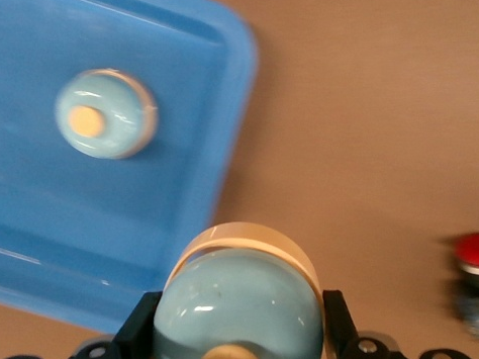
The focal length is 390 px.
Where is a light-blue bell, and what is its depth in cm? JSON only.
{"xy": [237, 325], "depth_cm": 11.4}
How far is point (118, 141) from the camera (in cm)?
26.7
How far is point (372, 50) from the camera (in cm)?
27.6
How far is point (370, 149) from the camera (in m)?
0.294
